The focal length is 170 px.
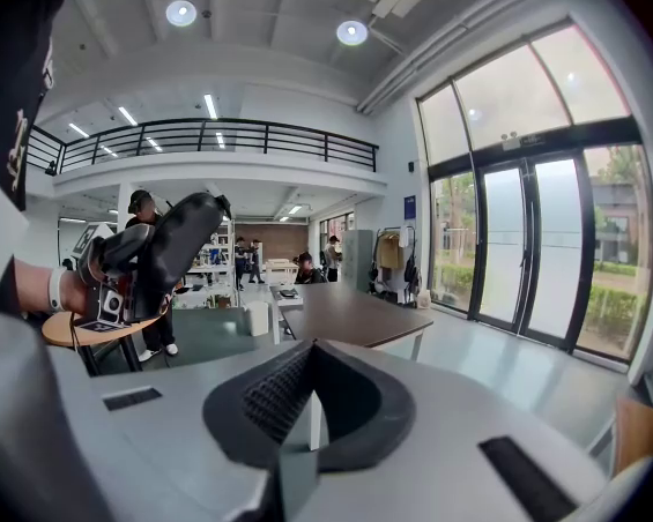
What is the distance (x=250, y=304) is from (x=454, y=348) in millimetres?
2699

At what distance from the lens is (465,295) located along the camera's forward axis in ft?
8.651

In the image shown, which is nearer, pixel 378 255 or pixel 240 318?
pixel 240 318

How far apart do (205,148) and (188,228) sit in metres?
3.911

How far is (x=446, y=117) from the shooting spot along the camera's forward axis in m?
2.394

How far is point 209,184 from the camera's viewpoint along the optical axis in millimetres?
3090

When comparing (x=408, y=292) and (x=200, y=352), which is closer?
(x=200, y=352)

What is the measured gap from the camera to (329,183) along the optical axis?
3380 millimetres

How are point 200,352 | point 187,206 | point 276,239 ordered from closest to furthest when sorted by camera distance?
point 187,206, point 200,352, point 276,239

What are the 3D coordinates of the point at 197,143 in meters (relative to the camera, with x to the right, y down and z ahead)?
(-2.474, -2.284, 2.451)

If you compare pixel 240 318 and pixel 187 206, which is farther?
pixel 240 318

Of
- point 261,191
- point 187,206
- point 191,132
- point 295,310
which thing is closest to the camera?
point 187,206

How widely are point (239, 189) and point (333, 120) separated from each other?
9.719 ft

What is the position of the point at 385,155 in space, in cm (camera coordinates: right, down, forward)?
(146.5, -255.2, 375.9)

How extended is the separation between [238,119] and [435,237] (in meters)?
4.616

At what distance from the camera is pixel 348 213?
18.933 ft

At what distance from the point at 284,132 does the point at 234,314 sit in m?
3.816

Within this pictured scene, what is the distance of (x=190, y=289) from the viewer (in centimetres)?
283.8

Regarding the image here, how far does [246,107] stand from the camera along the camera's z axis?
109.54 inches

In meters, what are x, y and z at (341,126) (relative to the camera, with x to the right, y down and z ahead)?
(0.417, -3.291, 3.626)

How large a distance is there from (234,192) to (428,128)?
4.936 m

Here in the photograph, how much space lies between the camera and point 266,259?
19.207ft

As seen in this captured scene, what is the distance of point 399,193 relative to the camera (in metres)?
3.522
